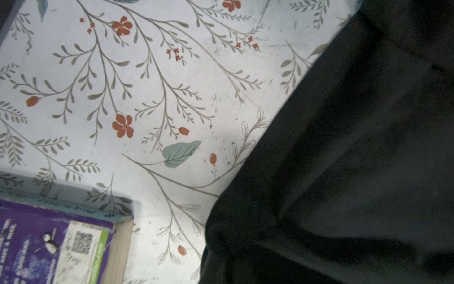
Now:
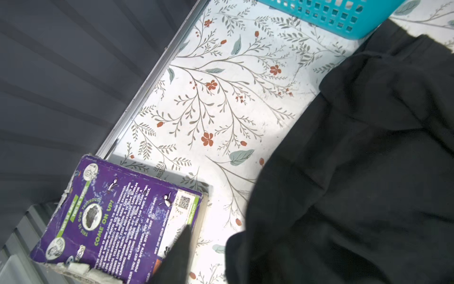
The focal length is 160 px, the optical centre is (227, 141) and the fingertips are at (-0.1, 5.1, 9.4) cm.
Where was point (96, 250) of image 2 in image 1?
out of view
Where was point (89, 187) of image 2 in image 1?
out of view
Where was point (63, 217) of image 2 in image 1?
out of view
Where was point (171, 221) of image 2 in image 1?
[60, 277]
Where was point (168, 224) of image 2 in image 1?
[56, 282]
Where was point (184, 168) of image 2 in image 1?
[88, 177]
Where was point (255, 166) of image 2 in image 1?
[203, 166]
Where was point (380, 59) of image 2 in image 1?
out of view
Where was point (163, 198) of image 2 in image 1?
[42, 240]
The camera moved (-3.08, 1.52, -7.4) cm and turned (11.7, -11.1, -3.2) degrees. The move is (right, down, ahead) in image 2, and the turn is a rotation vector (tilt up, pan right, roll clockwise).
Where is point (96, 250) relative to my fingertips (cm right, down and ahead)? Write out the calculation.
Match in image 1: out of view, so can't triangulate
Depth ≈ 18.7 cm
Right of the camera ≈ -15.4 cm
Down from the camera ≈ 12.0 cm
From the fingertips = (right, down, depth) − fingertips = (-15.4, 12.0, 18.7) − (-0.1, 5.1, 9.4) = (-15.3, 6.9, 9.3) cm
Between the fingers? no
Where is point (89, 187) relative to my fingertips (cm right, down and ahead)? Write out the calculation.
Match in image 1: out of view, so can't triangulate
Depth ≈ 21.3 cm
Right of the camera ≈ -18.5 cm
Down from the camera ≈ 5.7 cm
From the fingertips = (right, down, depth) − fingertips = (-18.5, 5.7, 21.3) − (-0.1, 5.1, 9.4) = (-18.4, 0.6, 11.9) cm
Between the fingers? no
